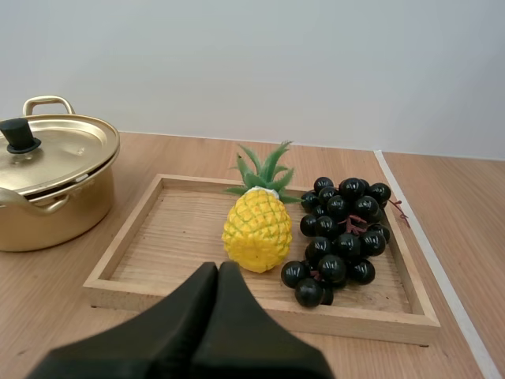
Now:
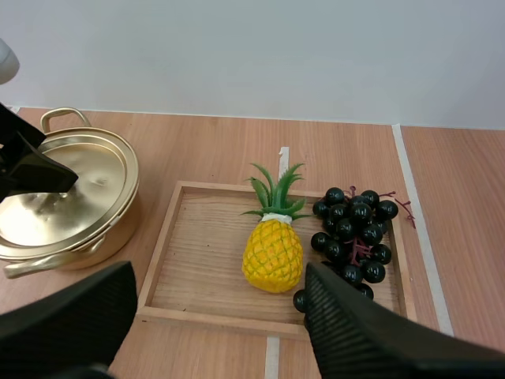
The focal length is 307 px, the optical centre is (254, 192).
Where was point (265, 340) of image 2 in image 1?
hidden
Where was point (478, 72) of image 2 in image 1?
[445, 96]
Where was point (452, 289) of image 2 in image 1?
[461, 282]
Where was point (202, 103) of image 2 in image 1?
[190, 122]
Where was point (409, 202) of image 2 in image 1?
[399, 202]
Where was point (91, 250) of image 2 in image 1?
[47, 210]
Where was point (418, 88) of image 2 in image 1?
[394, 111]
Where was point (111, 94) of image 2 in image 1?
[102, 110]
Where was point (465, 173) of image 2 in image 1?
[450, 187]
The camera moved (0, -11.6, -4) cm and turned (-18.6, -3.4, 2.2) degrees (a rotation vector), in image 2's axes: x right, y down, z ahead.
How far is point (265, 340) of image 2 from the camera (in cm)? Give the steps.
Match in image 1: hidden, so can't triangulate
Depth: about 29.0 cm
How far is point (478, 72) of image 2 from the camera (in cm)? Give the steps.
Match in image 1: (445, 96)
Lens distortion: small
With the camera's turn undone = (445, 96) rotated by (18.6, 3.4, -2.2) degrees = (504, -49)
Shift in y = -49 - 72 = -121 px
Pixels from centre = -49 - 192 = -241 px
Depth = (focal length * move down - pixels from centre * move ahead) / shift = (307 * (-11.6) - (-241) * (-4)) / (-121) = (-3561.2 - 964) / (-121) = -4525.2 / (-121) = 37.4 cm
